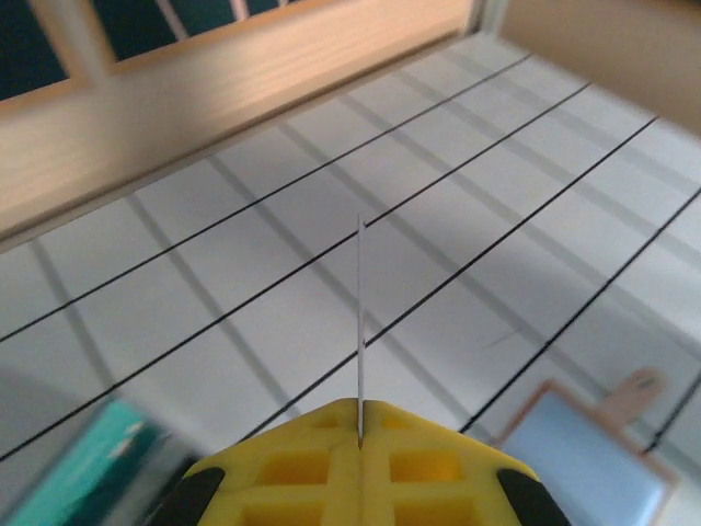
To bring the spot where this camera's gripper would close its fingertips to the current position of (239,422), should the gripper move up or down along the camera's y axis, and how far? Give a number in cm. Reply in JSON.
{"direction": "down", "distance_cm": 8.5}

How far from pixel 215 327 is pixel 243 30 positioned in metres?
0.333

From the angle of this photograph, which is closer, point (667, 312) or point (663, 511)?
point (663, 511)

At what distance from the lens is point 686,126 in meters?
0.589

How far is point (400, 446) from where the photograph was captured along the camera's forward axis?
7.1 centimetres

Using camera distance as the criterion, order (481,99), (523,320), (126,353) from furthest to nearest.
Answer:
(481,99), (523,320), (126,353)

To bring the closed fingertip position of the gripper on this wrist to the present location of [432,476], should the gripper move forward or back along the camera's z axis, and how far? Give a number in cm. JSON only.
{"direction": "back", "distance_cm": 2.2}

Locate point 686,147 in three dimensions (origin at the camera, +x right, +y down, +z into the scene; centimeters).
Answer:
(42.0, -14.7, 53.4)

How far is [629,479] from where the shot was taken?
30.3 centimetres

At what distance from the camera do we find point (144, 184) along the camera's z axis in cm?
47.6

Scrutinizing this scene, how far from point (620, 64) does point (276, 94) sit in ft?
1.611

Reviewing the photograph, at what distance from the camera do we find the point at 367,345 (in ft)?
1.204

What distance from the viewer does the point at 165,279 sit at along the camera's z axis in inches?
15.85

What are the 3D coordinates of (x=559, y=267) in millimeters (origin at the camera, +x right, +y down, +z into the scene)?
(205, 2, 420)

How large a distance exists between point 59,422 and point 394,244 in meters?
0.318

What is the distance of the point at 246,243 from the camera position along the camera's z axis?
0.429m

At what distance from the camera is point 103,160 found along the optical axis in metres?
0.465

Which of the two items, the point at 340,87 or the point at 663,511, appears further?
the point at 340,87

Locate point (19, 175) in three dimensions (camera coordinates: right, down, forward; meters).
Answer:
(-0.323, -0.088, 0.420)

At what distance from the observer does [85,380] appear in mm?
344

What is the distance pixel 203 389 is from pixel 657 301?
412mm

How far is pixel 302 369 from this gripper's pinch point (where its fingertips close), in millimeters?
267

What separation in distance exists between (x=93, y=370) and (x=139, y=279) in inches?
3.55

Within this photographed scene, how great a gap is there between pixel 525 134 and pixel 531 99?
0.083 metres

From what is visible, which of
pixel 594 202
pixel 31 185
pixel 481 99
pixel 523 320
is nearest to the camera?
pixel 523 320

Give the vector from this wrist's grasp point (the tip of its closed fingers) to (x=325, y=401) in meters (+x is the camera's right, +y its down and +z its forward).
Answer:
(-0.019, 0.072, 0.245)

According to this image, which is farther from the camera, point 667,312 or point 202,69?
point 202,69
